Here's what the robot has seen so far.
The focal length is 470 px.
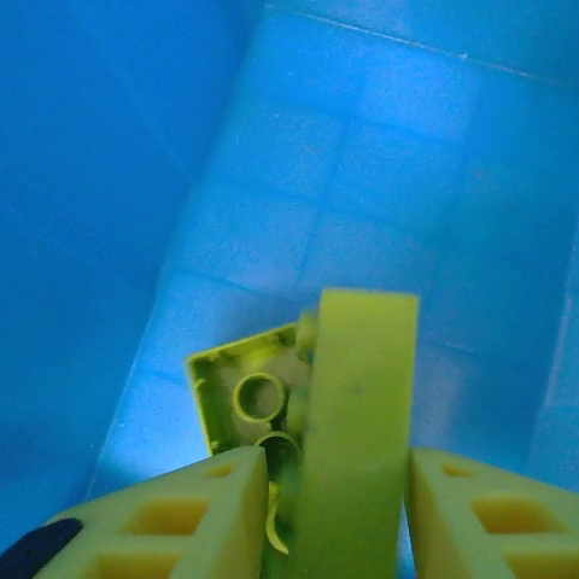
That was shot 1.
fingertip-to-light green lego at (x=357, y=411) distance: 1.7 cm
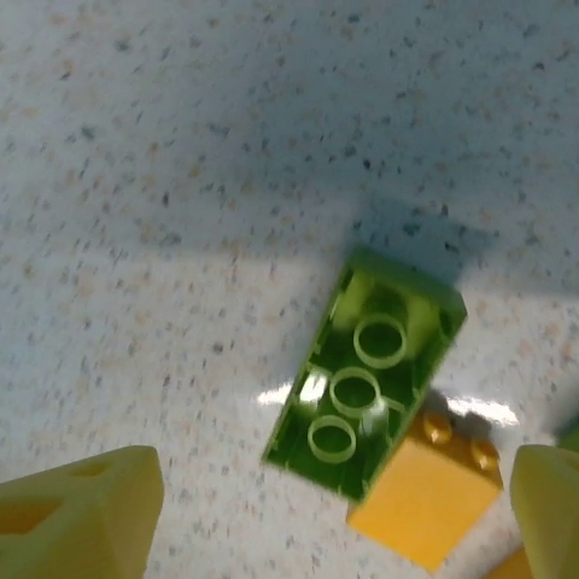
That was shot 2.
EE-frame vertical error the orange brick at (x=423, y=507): down by 4.4 cm
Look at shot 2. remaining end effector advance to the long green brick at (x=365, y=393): 3.2 cm
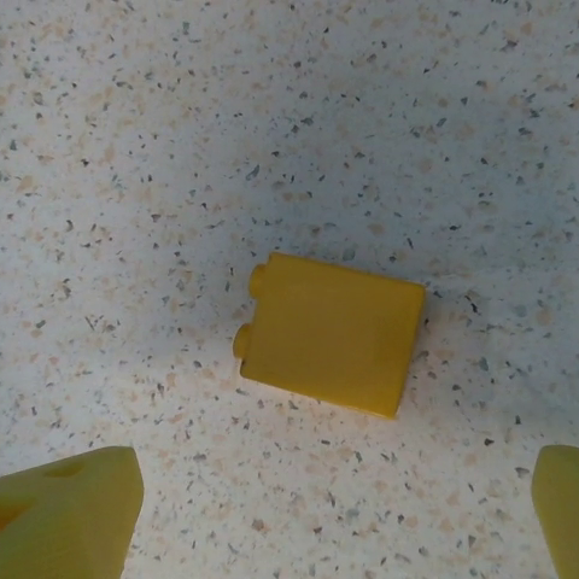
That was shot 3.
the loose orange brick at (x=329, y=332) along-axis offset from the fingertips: 2.8 cm
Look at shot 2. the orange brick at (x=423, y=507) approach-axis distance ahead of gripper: 2.7 cm
